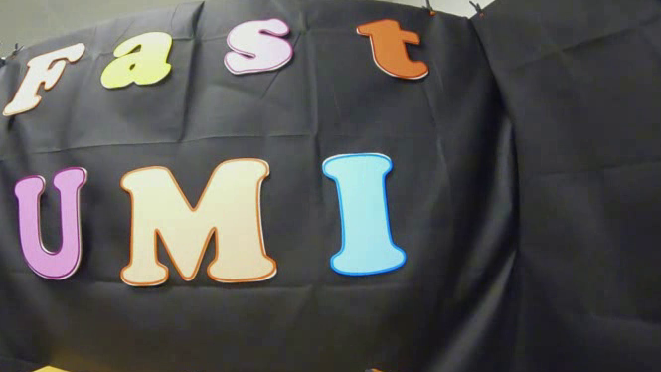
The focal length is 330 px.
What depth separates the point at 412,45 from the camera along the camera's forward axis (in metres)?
0.891

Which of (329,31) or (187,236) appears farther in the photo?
(329,31)

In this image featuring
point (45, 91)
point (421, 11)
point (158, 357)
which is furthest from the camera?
point (421, 11)

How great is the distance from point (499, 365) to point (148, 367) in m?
0.951

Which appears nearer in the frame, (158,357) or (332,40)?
(158,357)

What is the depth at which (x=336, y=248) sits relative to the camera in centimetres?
67.7

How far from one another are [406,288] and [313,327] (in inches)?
9.10

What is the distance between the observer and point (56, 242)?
0.552 m

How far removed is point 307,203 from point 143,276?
1.355ft

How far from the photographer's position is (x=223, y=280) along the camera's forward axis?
0.616 meters

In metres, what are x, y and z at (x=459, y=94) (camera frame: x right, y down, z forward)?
(0.379, -0.310, 0.844)

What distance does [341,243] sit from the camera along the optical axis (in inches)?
26.83

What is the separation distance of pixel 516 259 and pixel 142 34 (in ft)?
4.373

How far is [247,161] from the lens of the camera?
69.5 cm

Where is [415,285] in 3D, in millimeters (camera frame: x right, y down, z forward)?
(202, 251, 676)

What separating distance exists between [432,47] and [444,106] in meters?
0.264

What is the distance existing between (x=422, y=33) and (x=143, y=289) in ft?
3.804

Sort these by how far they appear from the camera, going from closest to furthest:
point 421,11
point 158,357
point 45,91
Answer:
point 158,357 < point 45,91 < point 421,11

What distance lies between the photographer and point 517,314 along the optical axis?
27.76 inches

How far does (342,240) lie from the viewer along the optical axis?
2.243 ft

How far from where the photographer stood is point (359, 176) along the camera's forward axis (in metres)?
0.732

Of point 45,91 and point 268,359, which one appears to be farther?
point 45,91

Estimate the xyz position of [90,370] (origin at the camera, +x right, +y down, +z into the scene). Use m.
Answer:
(-0.600, 0.509, 0.496)
